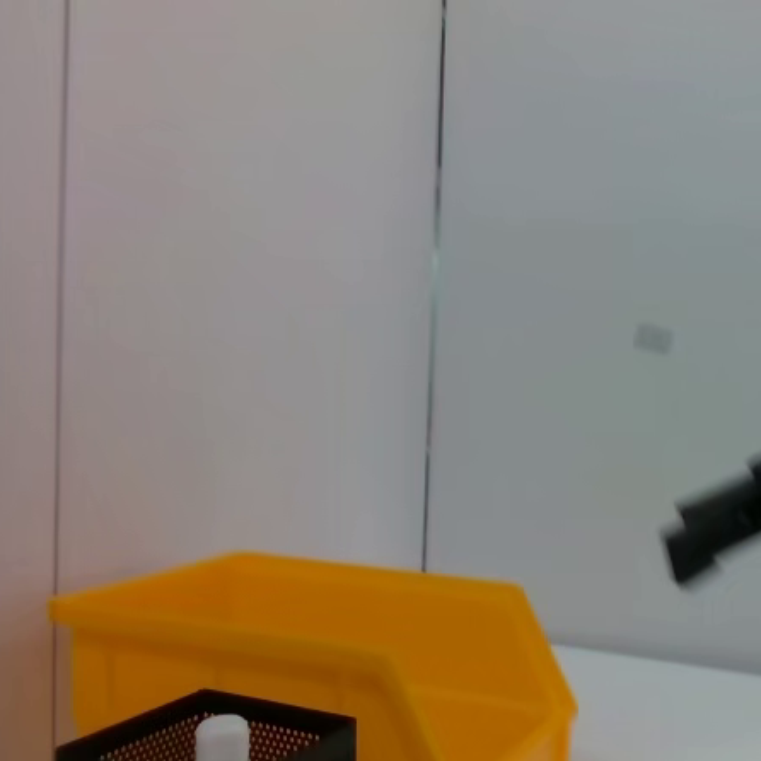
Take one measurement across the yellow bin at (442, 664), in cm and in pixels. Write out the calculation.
Real size ≈ 24.0 cm
Edges: (72, 658), (574, 717)
Apparent size = √((574 − 72)² + (717 − 658)²) = 505 px
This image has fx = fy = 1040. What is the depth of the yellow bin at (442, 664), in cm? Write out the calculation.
Depth = focal length × real size ÷ apparent size = 1040 × 24.0 ÷ 505 = 49.4 cm
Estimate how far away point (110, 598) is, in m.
0.509
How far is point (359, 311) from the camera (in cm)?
80.2
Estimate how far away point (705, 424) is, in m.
0.826
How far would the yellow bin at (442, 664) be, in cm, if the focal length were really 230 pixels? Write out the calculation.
Depth = focal length × real size ÷ apparent size = 230 × 24.0 ÷ 505 = 10.9 cm
